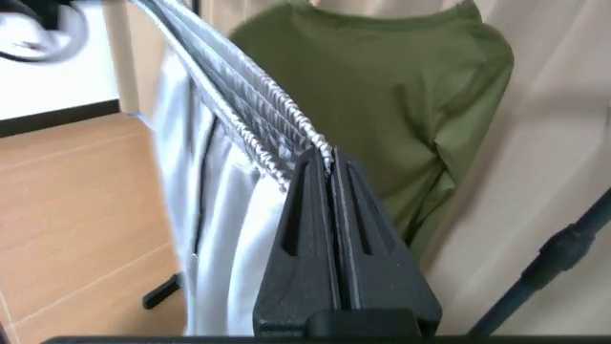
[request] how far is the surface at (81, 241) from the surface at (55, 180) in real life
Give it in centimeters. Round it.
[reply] approximately 39 cm
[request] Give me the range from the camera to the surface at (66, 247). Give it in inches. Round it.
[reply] approximately 43 in
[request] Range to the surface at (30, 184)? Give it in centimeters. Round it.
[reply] approximately 129 cm
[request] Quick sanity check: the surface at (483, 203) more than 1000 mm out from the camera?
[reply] no
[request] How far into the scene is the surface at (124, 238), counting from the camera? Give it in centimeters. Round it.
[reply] approximately 114 cm
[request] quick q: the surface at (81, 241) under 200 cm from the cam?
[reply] yes
